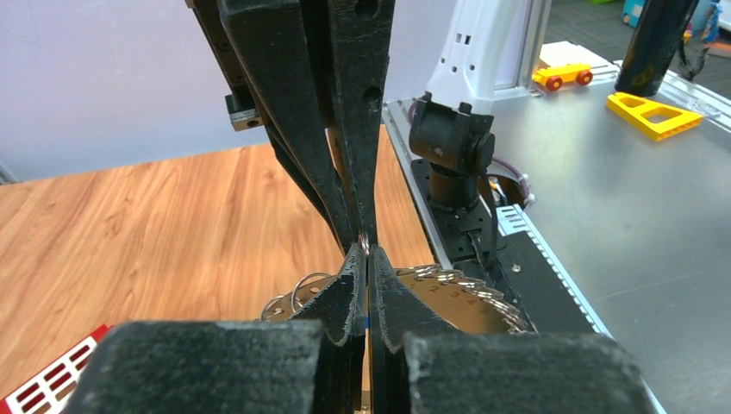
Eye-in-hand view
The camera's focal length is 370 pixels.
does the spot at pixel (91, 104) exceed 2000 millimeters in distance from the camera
No.
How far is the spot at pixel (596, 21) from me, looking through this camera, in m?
2.905 meters.
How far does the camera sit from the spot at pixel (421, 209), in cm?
50.2 centimeters.
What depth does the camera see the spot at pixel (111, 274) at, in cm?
46.5 centimeters.
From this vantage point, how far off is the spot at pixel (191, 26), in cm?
59.0 centimeters.
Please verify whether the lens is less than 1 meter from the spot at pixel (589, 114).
Yes.
